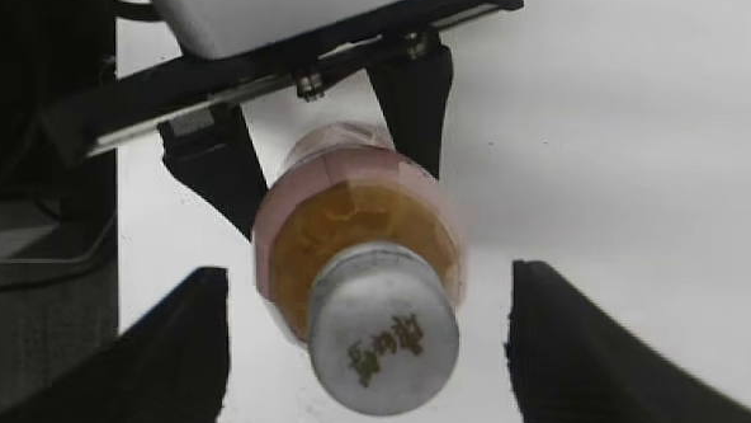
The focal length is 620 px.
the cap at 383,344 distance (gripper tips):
0.8 centimeters
